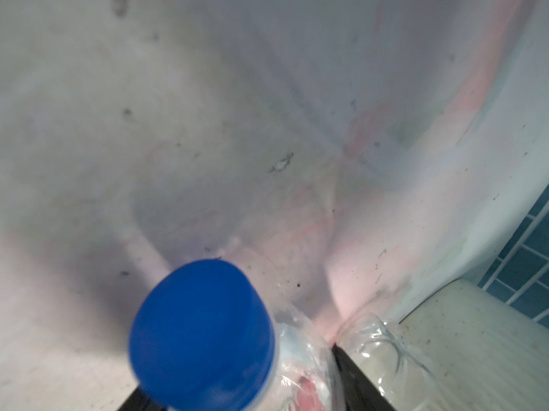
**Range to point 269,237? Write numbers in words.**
eight centimetres

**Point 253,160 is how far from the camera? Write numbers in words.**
six centimetres

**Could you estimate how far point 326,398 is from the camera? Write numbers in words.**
eight centimetres

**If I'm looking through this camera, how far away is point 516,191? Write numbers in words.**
twenty-four centimetres

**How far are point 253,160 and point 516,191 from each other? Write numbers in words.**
twenty-nine centimetres

